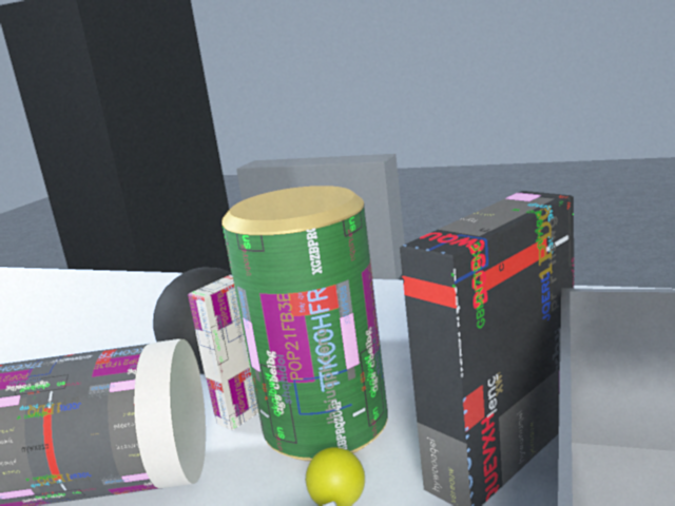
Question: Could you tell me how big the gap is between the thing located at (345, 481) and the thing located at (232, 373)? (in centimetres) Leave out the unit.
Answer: 7.3

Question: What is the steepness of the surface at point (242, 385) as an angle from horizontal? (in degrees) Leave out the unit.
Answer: 90

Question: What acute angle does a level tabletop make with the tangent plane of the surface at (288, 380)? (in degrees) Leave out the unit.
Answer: 90

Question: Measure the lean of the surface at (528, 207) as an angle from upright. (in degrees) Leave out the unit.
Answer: 90

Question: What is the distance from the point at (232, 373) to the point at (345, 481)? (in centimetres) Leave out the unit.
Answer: 9.9

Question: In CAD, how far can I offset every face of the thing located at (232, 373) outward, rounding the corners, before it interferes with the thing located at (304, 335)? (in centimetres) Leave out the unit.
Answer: 0.8

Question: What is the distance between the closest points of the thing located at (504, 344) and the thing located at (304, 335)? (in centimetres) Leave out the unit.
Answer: 3.9

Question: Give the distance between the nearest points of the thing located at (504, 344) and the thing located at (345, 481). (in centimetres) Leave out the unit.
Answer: 2.4

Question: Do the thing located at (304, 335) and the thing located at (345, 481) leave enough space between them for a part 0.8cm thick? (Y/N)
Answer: Y

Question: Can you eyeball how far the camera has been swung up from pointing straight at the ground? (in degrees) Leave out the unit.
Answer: 71

